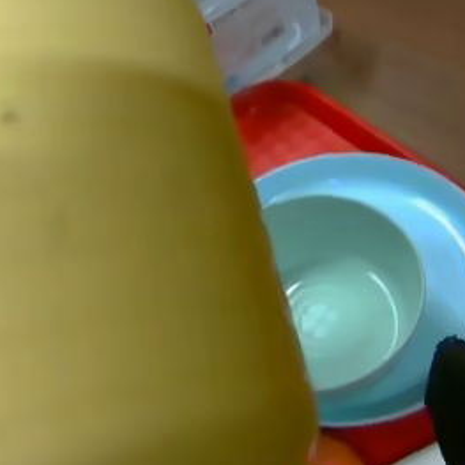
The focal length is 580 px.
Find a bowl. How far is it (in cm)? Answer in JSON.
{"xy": [349, 262], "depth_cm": 35.9}
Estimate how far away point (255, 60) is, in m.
0.508
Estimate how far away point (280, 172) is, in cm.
40.7
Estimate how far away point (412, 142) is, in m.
0.410
